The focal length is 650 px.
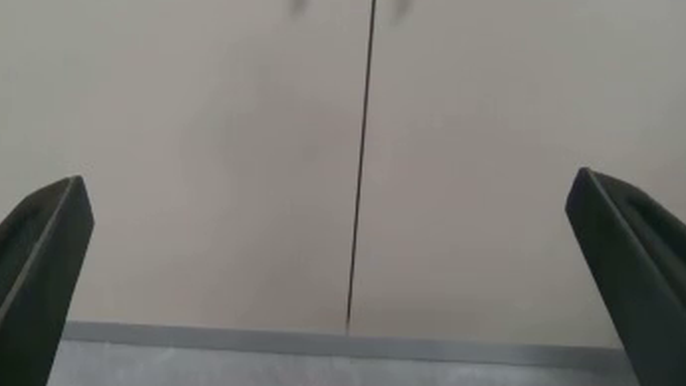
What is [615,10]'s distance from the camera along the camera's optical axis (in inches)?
20.69

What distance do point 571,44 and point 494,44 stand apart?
2.43 inches

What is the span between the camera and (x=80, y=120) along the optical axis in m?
0.561

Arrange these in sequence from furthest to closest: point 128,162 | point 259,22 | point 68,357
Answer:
point 68,357
point 128,162
point 259,22

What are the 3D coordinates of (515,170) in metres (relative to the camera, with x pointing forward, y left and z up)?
(0.621, -0.159, 0.021)

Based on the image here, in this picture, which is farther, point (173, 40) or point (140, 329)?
point (140, 329)

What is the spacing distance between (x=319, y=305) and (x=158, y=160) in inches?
10.08

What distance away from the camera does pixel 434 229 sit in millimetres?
665

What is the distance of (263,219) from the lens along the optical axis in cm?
64.7

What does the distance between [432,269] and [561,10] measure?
0.964ft

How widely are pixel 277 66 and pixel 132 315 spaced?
360 mm

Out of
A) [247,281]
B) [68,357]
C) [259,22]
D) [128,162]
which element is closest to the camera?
[259,22]

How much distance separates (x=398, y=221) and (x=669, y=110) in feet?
0.838

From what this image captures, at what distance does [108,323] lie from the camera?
0.806 metres

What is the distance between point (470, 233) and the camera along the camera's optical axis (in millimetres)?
669

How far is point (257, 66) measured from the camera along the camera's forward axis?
1.776ft

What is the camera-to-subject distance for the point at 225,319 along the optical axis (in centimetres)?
73.9

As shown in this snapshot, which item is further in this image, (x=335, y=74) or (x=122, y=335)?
(x=122, y=335)

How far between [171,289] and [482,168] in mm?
355

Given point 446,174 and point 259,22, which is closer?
point 259,22

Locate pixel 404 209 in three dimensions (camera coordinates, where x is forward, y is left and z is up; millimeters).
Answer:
(647, -59, -17)

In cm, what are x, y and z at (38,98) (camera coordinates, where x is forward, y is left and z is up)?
(54.4, 26.4, 8.2)

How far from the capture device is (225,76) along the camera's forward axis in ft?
1.787
